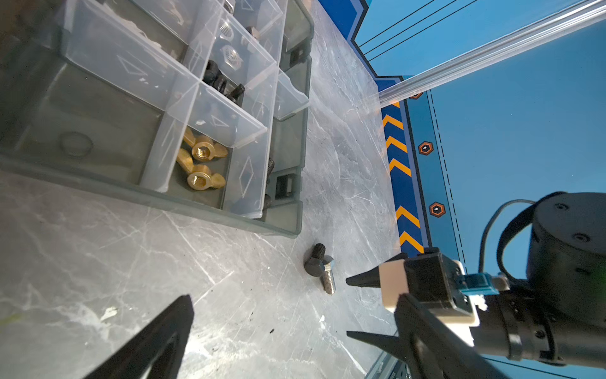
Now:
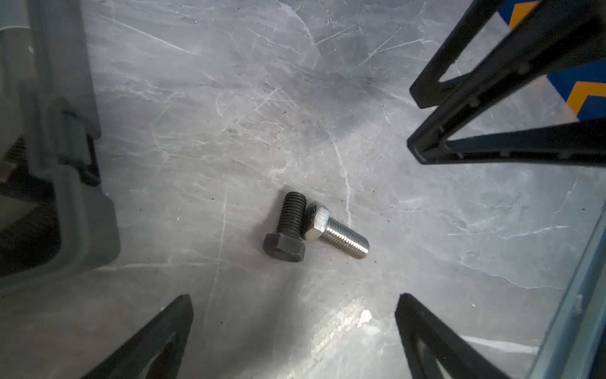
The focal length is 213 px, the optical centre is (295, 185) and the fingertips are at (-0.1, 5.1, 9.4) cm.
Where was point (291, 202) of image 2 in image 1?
[319, 247]
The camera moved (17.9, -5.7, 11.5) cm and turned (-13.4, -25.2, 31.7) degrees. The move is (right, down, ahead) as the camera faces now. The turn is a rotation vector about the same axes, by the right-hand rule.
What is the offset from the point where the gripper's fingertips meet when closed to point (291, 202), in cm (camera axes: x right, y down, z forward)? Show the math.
In image 1: (319, 247)
Lens distortion: small
With the camera's turn undone = (319, 247) rotated by (13.4, 25.2, -31.7) degrees = (440, 150)
Shift in x = 440 − 291 = 149 px
Pixels from centre = 440 − 295 = 145 px
Depth = (focal length × move right − pixels from centre × move ahead) / shift = (213 × 17.9 − 145 × 11.5) / 149 = (3812.7 − 1667.5) / 149 = 2145.2 / 149 = 14.4 cm
Right of the camera = (x − centre x) × depth / focal length = (291 − 295) × 14.4 / 213 = -0.3 cm
Down from the camera = (y − centre y) × depth / focal length = (202 − 185) × 14.4 / 213 = 1.1 cm
From the fingertips = (right, down, depth) − fingertips = (-0.3, 1.1, 14.4) − (-0.1, 5.1, 9.4) = (-0.2, -4.0, 5.0) cm
If I closed now, would that point be between the fingertips? no
